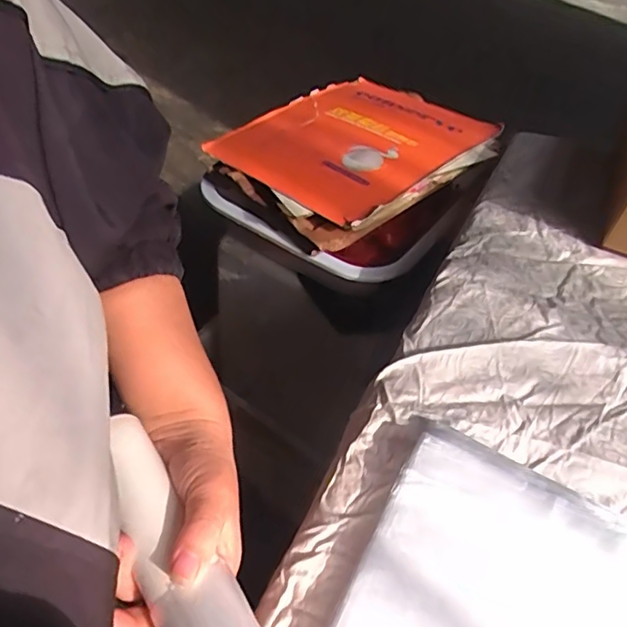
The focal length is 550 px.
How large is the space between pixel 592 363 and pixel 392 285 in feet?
0.749

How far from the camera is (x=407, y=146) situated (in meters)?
0.678

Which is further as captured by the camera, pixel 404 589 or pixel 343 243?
pixel 343 243

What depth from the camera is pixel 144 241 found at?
13.70 inches

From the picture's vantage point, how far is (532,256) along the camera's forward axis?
0.520 meters

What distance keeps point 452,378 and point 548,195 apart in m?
0.334

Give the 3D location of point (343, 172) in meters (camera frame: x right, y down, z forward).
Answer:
(0.034, -0.161, 0.629)

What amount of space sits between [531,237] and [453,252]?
0.080 meters

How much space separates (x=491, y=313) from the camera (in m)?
0.462

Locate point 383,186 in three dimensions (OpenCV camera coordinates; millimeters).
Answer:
(76, -138, 599)

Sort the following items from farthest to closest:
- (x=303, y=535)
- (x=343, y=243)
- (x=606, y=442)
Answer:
(x=343, y=243)
(x=606, y=442)
(x=303, y=535)

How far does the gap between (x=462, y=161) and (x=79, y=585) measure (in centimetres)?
60.1

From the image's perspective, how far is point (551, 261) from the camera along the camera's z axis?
515 millimetres

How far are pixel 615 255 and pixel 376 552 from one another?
1.222 ft

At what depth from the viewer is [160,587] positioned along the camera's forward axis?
257mm

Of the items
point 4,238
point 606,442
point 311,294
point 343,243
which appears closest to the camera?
point 4,238

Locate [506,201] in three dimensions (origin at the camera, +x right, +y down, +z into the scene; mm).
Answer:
(202, -117, 584)

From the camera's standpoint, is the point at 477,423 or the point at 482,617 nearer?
the point at 482,617

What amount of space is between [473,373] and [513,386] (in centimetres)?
3.0

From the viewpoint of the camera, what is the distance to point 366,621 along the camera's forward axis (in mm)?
287

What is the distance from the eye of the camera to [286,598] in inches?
11.99

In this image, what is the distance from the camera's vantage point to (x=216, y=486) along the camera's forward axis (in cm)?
28.3
